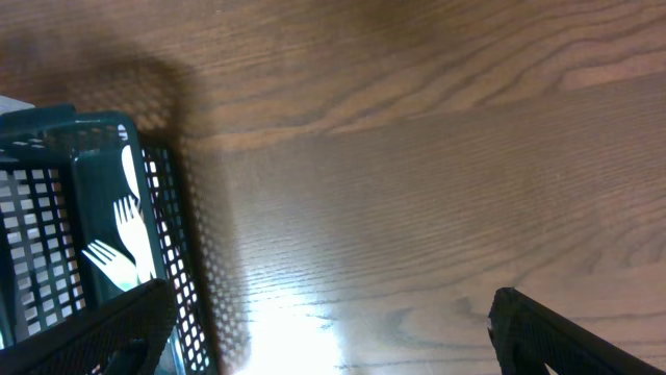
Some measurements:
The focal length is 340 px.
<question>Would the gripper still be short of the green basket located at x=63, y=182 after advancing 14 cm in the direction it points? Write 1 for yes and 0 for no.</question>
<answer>1</answer>
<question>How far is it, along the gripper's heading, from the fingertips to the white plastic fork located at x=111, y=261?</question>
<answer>18.4 cm</answer>
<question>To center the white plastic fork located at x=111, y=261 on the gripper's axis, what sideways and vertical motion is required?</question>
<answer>20.6 cm left, 12.4 cm down</answer>
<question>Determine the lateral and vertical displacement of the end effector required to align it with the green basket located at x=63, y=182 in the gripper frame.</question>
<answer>24.9 cm left, 5.5 cm down</answer>
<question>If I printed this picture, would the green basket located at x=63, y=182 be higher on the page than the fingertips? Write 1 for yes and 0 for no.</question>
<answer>1</answer>
